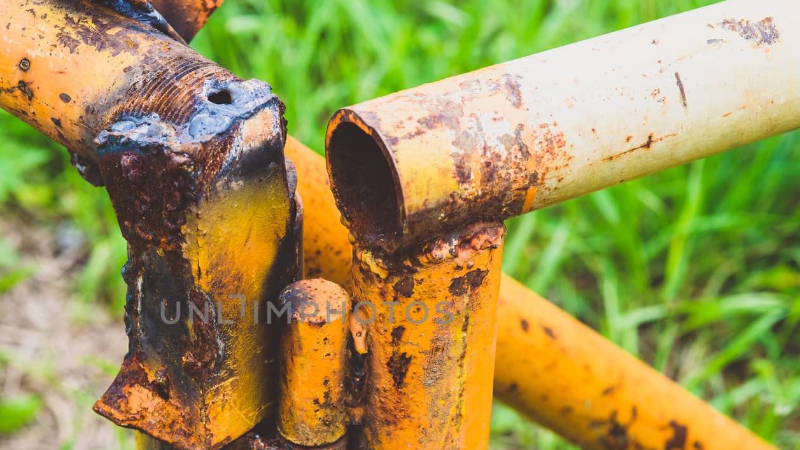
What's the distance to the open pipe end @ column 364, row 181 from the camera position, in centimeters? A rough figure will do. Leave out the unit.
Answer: 54
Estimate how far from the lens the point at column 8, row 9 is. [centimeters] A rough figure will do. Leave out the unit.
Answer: 60
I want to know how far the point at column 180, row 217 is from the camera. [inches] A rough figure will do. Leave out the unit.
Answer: 21
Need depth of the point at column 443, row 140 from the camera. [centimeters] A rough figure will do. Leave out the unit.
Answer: 51
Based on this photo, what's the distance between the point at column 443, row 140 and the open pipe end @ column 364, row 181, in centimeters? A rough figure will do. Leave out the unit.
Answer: 4
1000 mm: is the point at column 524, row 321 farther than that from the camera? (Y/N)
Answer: N
